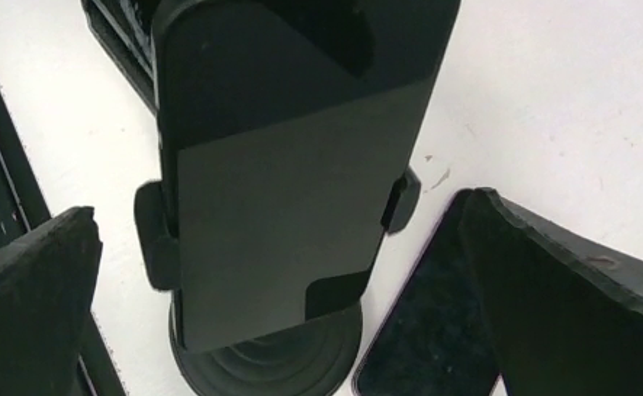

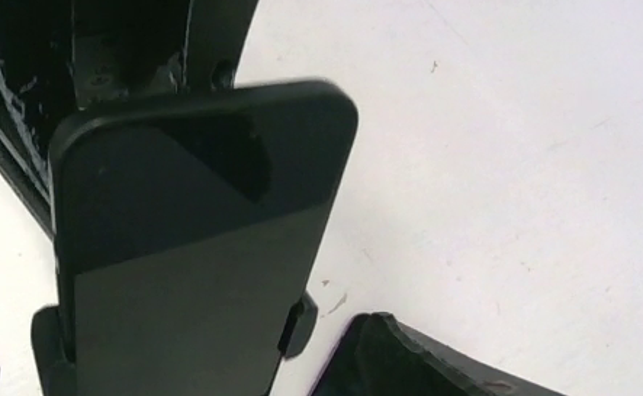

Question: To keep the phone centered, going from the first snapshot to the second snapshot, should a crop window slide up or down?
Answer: down

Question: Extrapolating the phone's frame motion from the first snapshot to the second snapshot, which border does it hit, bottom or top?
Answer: bottom

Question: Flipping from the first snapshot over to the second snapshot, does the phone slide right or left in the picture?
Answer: left

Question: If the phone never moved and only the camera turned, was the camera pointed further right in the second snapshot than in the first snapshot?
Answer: yes

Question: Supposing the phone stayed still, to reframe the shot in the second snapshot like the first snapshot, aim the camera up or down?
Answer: down

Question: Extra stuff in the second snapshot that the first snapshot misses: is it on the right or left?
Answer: right

